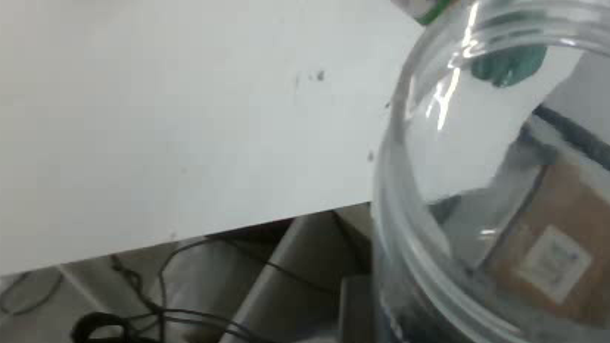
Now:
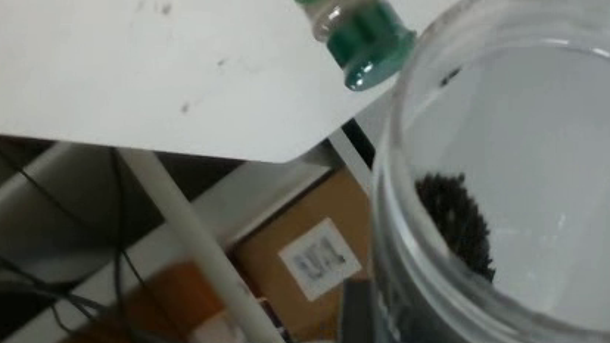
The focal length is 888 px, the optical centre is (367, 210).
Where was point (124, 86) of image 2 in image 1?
[309, 155]
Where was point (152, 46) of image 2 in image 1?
[320, 111]
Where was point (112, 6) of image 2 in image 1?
[273, 89]
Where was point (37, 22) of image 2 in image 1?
[216, 125]
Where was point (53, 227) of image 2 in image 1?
[310, 304]
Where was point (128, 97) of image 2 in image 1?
[317, 164]
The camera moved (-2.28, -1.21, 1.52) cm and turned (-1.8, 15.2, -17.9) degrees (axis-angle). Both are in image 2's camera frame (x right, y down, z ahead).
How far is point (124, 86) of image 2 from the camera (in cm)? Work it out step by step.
Match in image 1: (309, 155)
Lens distortion: small
Without the rotation = (309, 155) rotated by (1.8, -15.2, 17.9) degrees = (92, 70)
Disparity in x = 92 - 124 = -32 px
Pixels from centre = 92 - 367 = -275 px
Depth = (focal length * move right - pixels from centre * move ahead) / disparity = (888 * (-2.28) - (-275) * 1.52) / (-32) = (-2024.64 - (-418)) / (-32) = -1606.64 / (-32) = 50.2 cm
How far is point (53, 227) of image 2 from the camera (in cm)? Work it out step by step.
Match in image 1: (310, 304)
Lens distortion: small
Without the rotation = (310, 304) rotated by (1.8, -15.2, 17.9) degrees = (44, 219)
Disparity in x = 44 - 53 = -9 px, too small to triangulate
Depth ≈ 132.8 cm
